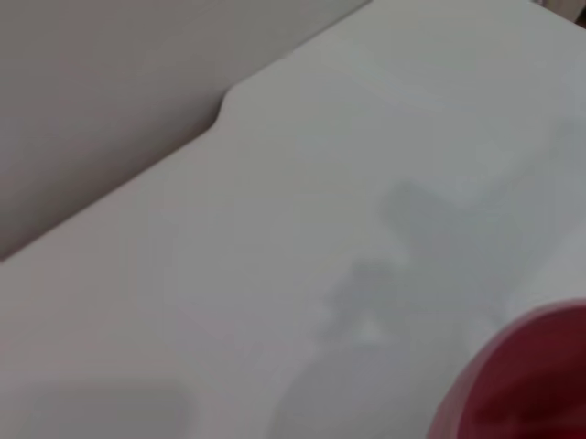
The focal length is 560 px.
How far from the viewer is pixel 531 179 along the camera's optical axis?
0.448 metres

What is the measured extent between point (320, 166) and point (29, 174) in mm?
201

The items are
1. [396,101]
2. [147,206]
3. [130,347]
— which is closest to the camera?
[130,347]

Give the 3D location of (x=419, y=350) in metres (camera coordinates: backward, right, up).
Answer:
(-0.341, 0.081, -0.079)

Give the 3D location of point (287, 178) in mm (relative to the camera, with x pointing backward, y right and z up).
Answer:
(-414, 1, 32)

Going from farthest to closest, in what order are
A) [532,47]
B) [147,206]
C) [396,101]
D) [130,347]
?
[532,47] > [396,101] > [147,206] > [130,347]

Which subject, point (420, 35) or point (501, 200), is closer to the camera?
point (501, 200)

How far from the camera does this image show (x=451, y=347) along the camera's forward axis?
34.5 centimetres

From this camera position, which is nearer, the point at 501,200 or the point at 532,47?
the point at 501,200

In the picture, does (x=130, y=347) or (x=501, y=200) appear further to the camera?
(x=501, y=200)

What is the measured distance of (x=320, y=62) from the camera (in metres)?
0.505

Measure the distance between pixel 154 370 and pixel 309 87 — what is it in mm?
278

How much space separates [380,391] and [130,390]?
140 mm

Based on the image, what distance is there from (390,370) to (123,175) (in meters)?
0.241

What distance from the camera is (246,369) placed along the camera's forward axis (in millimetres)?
320

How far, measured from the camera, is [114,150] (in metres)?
0.400

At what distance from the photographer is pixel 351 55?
1.701 ft

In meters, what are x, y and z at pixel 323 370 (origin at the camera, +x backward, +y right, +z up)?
(-0.325, 0.021, -0.087)

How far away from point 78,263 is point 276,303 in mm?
125

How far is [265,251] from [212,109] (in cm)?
15.5

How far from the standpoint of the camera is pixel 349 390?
12.58 inches

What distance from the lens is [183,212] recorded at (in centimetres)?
38.3

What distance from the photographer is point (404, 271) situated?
37.6 centimetres
